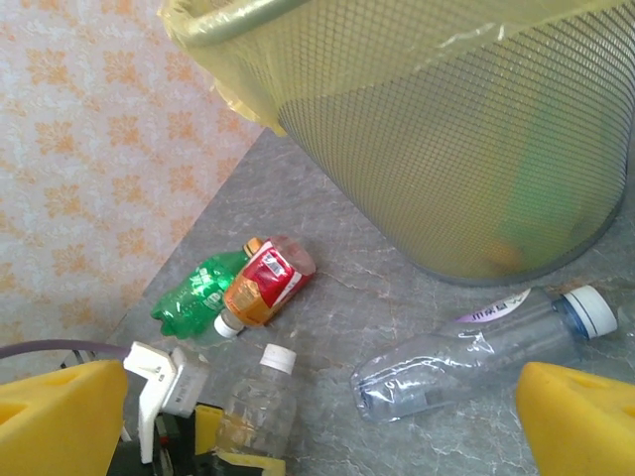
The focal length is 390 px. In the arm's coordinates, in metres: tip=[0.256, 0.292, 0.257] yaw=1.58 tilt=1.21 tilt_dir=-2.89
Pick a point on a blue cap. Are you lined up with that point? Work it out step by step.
Blue cap: at (592, 312)
Spot straight below the gripper: below the picture
Error right in the picture: about 0.079 m
Error up in the picture: about 0.085 m
Picture right, in the arm's axes = (cos(yaw), sin(yaw)) = (cos(1.58), sin(1.58)) = (-0.009, 1.000)
Picture up, in the arm's axes = (-sin(yaw), cos(yaw)) = (-1.000, -0.009)
Move = error right * picture right + error up * picture up = 0.079 * (-0.009, 1.000) + 0.085 * (-1.000, -0.009) = (-0.086, 0.078) m
Target = tip + move = (0.256, 0.292) + (-0.086, 0.078) = (0.170, 0.370) m
Distance to move = sqrt((-0.086)^2 + 0.078^2) = 0.116 m
Lined up (within 0.02 m)? 0.116 >= 0.02, so no
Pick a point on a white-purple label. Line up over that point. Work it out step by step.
White-purple label: at (491, 312)
Spot straight below the gripper: below the picture
Error right in the picture: about 0.022 m
Error up in the picture: about 0.096 m
Picture right, in the arm's axes = (cos(yaw), sin(yaw)) = (cos(1.58), sin(1.58)) = (-0.009, 1.000)
Picture up, in the arm's axes = (-sin(yaw), cos(yaw)) = (-1.000, -0.009)
Move = error right * picture right + error up * picture up = 0.022 * (-0.009, 1.000) + 0.096 * (-1.000, -0.009) = (-0.096, 0.021) m
Target = tip + move = (0.256, 0.292) + (-0.096, 0.021) = (0.160, 0.313) m
Distance to move = sqrt((-0.096)^2 + 0.021^2) = 0.098 m
Lined up already (within 0.02 m)? 0.098 >= 0.02, so no
